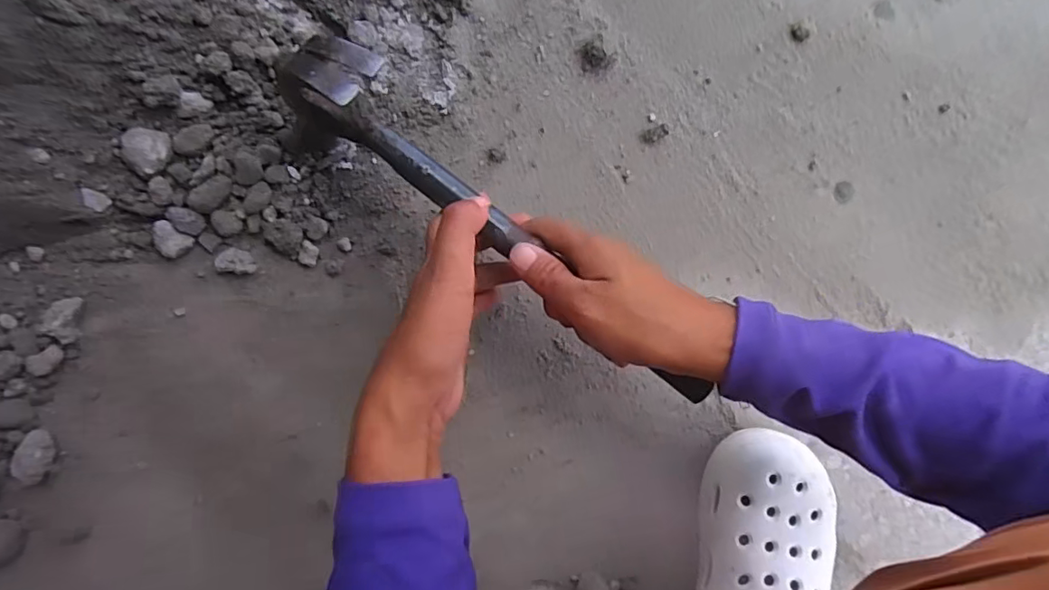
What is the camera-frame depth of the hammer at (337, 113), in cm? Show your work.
Edges: (296, 120), (714, 388)
True size across the view ~ 29.8 cm
Apparent size = sqrt((714 - 296)**2 + (388 - 120)**2) = 497 px
Focal length ~ 540 px
Distance from the camera = focal length * true size / apparent size = 540 * 29.8 / 497 = 32.4 cm
